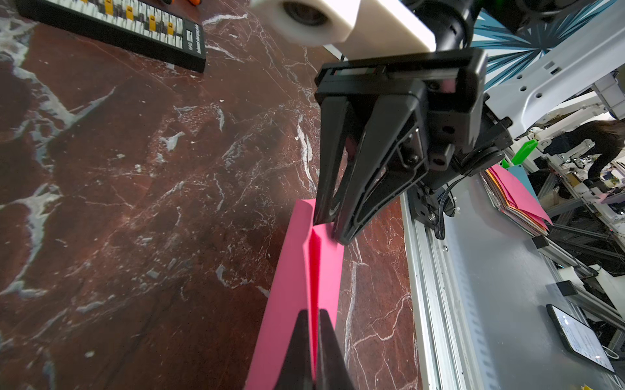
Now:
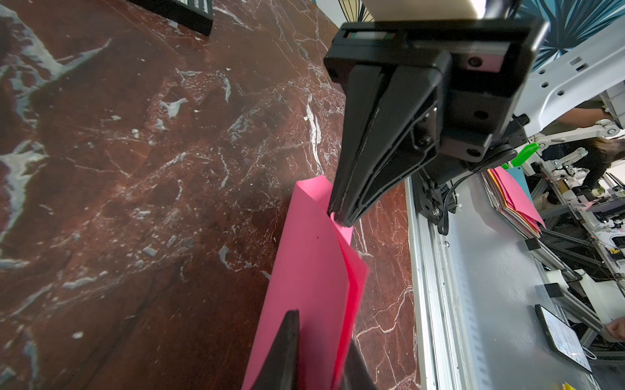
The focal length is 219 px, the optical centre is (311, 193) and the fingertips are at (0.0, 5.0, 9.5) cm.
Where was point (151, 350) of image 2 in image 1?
[155, 365]
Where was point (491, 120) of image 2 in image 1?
[456, 133]
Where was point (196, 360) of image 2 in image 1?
[196, 373]
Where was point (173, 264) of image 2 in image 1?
[174, 285]
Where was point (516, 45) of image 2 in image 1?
[463, 70]
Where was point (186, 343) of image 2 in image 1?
[187, 358]
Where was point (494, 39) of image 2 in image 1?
[446, 67]
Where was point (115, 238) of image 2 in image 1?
[121, 264]
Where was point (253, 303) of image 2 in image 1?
[249, 317]
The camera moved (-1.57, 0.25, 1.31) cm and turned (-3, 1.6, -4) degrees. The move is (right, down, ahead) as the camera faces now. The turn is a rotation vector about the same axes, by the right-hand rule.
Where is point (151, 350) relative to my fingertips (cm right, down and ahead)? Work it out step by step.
Match in image 1: (155, 365)
Lens distortion: small
With the camera's turn undone = (155, 365) rotated by (3, -1.6, 4) degrees = (141, 339)
Shift in y = 339 - 350 = -11 px
Pixels from centre = 339 - 193 = 146 px
Depth = (focal length * move down - pixels from centre * move ahead) / shift = (219 * 0.25 - 146 * 1.31) / (-11) = (54.75 - 191.26) / (-11) = -136.51 / (-11) = 12.4 cm
Right of the camera: about -9.1 cm
Down from the camera: about 8.3 cm
From the fingertips = (right, down, depth) - fingertips = (-9.1, 8.3, 12.4) - (0.0, 5.0, 9.5) = (-9.1, 3.3, 2.9) cm
Between the fingers? no
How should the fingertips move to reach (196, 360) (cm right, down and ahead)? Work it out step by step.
Match in image 1: (196, 373)
Lens distortion: small
With the camera's turn undone = (196, 373) rotated by (3, -1.6, 4) degrees = (181, 349)
Shift in x = 181 - 196 = -15 px
Pixels from centre = 181 - 311 = -130 px
Depth = (focal length * move right - pixels from centre * move ahead) / shift = (219 * (-1.57) - (-130) * 1.31) / (-15) = (-343.83 - (-170.3)) / (-15) = -173.53 / (-15) = 11.6 cm
Right of the camera: about -6.1 cm
Down from the camera: about 8.3 cm
From the fingertips = (right, down, depth) - fingertips = (-6.1, 8.3, 11.6) - (0.0, 5.0, 9.5) = (-6.1, 3.3, 2.1) cm
Between the fingers? no
